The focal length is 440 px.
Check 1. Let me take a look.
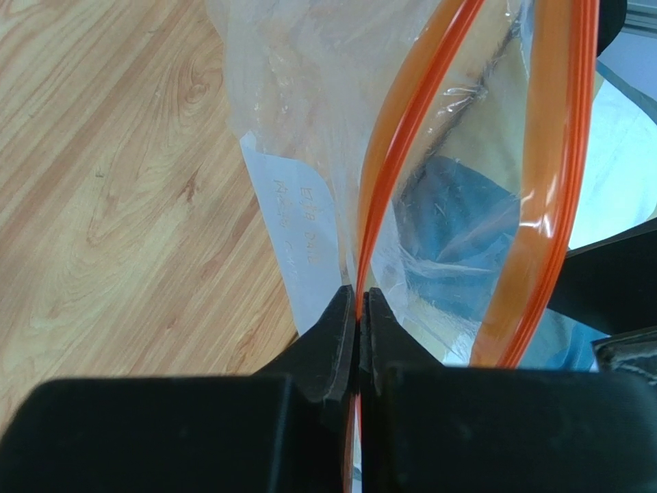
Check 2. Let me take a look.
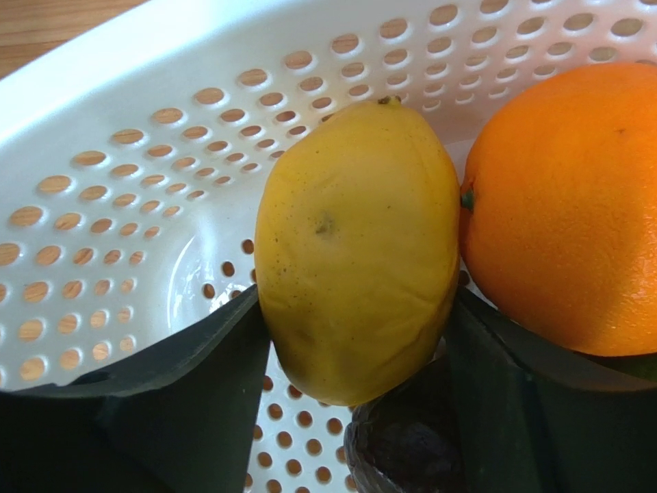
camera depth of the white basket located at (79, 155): 0.107m
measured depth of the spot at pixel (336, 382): 0.117m
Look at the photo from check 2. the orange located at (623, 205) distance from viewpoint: 0.089m
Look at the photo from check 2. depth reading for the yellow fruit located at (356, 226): 0.105m
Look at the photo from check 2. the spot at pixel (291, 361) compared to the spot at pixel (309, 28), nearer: The spot at pixel (309, 28)
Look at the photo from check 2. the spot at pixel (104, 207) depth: 0.133m
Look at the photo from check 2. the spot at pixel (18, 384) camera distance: 0.134m
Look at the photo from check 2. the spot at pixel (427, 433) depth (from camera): 0.130m
